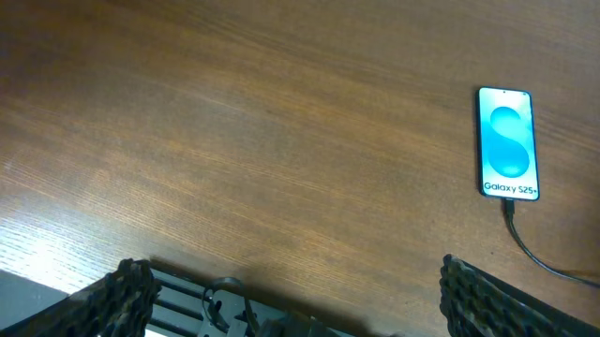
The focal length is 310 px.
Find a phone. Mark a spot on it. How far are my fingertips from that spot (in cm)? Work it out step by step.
Where the fingertips would meet: pixel (297, 276), depth: about 9.5 cm
Phone: pixel (509, 181), depth: about 39.7 cm
Ahead = object depth - fingertip depth = 39.7 - 9.5 = 30.2 cm
Right of the fingertips: about 27.6 cm
Down from the fingertips: about -1.8 cm
Total distance = sqrt(ahead^2 + right^2 + down^2) = sqrt(30.2^2 + 27.6^2 + (-1.8)^2) = 41.0 cm
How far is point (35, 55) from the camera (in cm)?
42.0
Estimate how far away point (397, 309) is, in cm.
36.0
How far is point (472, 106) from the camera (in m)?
0.43
